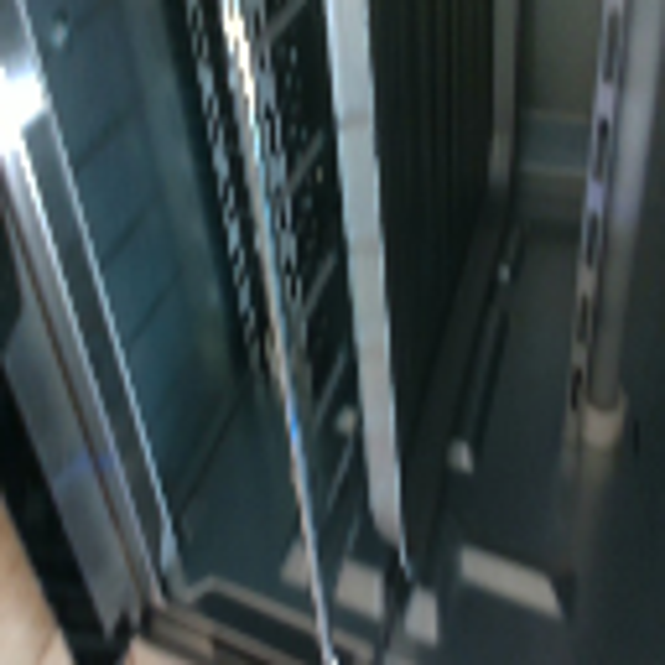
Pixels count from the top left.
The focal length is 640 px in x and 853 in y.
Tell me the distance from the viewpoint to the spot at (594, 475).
23.6 centimetres
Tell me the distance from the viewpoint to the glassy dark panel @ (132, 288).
21.0 centimetres
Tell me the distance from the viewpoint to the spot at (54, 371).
18.4 centimetres
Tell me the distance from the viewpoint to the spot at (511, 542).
22.5 centimetres
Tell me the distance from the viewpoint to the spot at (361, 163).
15.0 centimetres
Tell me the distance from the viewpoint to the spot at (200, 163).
24.3 centimetres
